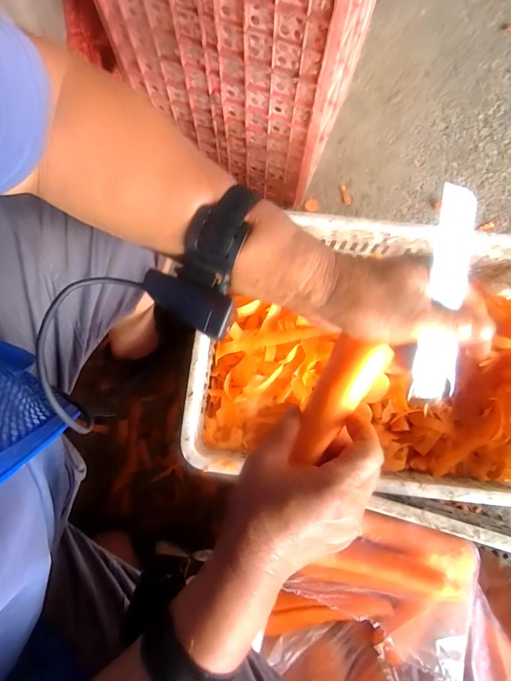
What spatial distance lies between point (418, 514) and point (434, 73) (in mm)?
1000

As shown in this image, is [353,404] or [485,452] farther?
[485,452]

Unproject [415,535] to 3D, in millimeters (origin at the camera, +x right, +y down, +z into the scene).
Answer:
(184, 224, 436)

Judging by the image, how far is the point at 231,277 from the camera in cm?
27.8

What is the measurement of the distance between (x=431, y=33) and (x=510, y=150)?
0.36 m

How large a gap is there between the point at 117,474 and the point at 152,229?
0.59m

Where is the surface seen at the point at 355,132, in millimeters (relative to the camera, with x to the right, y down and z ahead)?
(234, -487, 889)

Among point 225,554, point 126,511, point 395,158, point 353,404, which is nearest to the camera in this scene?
point 225,554

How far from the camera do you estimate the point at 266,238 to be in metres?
0.26

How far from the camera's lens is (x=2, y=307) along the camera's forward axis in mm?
344

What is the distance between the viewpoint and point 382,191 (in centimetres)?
82.4

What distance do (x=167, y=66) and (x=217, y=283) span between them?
49.1 cm

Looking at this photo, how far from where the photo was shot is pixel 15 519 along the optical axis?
21.3 centimetres

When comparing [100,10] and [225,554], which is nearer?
[225,554]

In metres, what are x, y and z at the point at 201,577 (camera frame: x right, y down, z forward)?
(-0.037, 0.163, 0.260)

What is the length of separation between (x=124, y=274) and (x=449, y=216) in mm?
286

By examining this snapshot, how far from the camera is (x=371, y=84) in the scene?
910mm

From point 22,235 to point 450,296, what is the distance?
1.142ft

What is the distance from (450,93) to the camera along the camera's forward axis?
35.24 inches

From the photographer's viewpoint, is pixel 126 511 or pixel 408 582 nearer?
pixel 408 582

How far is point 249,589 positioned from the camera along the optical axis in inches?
9.78

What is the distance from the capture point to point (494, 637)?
0.44 metres

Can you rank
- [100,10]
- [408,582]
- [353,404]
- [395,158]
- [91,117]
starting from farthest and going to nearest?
[395,158] → [100,10] → [408,582] → [353,404] → [91,117]
